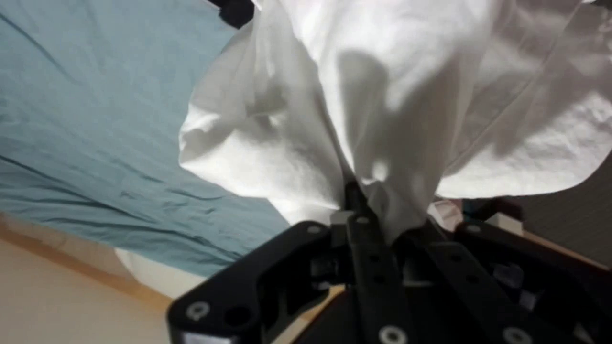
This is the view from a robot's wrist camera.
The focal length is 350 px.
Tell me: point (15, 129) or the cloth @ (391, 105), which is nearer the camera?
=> The cloth @ (391, 105).
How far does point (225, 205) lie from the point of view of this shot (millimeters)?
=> Roughly 1161 millimeters.
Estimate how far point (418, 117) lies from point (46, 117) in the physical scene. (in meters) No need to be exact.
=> Roughly 1.25 meters.
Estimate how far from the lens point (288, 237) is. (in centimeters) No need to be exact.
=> Roughly 12 centimeters.
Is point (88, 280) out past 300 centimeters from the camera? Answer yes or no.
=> No.
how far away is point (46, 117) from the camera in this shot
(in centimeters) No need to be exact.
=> Roughly 106 centimeters.
